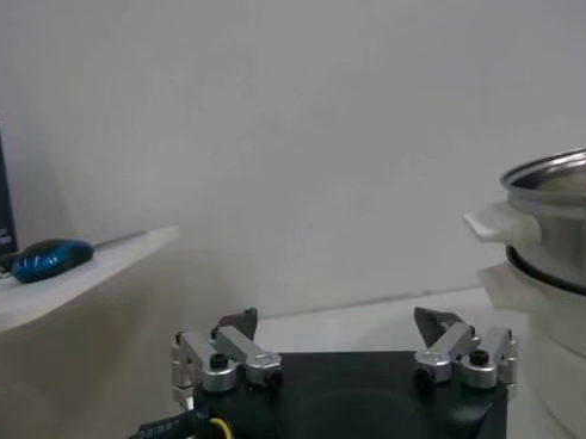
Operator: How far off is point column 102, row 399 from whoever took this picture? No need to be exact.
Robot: 844 millimetres
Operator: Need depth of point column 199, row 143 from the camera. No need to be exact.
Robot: 686 millimetres
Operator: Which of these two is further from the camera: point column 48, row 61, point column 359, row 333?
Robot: point column 48, row 61
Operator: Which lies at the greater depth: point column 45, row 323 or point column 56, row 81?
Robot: point column 45, row 323
